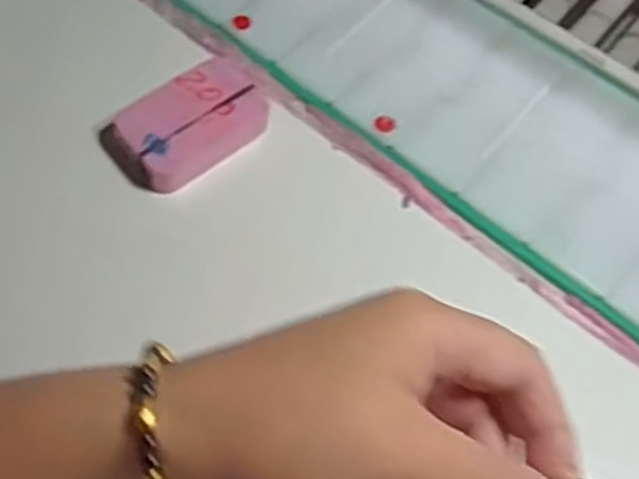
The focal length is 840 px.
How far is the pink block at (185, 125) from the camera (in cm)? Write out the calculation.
Opposite edges: (120, 168), (257, 82)
Real span: about 8.0 cm
Span in pixels = sqrt((257 - 120)^2 + (168 - 82)^2) = 162 px
Distance from the camera = focal length * real span / span in pixels = 840 * 8.0 / 162 = 41.5 cm
